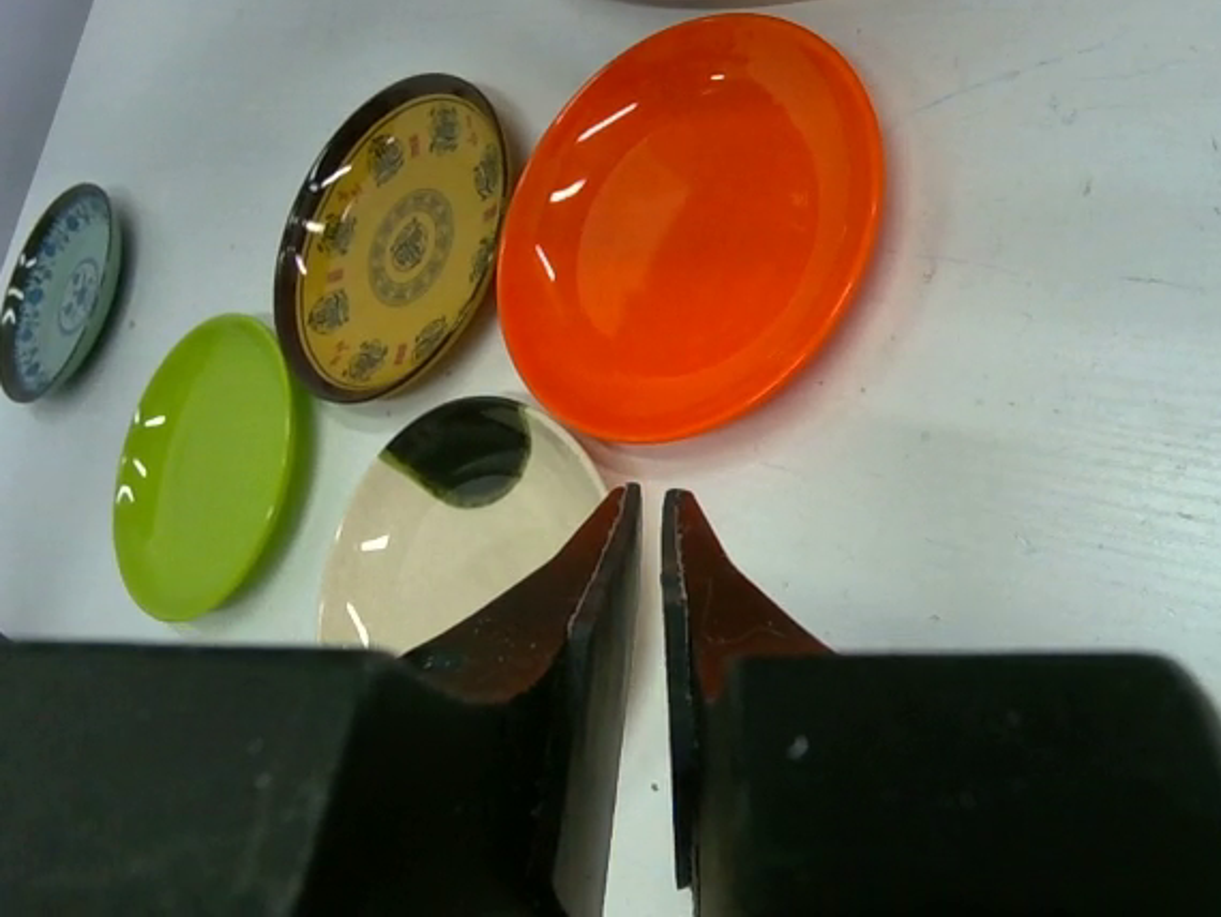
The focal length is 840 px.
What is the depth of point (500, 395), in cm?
32.8
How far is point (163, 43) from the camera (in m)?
0.58
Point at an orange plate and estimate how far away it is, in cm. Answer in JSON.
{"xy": [690, 221], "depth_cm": 28.9}
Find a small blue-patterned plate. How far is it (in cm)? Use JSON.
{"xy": [56, 290], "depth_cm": 57.3}
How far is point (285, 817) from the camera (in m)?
0.03
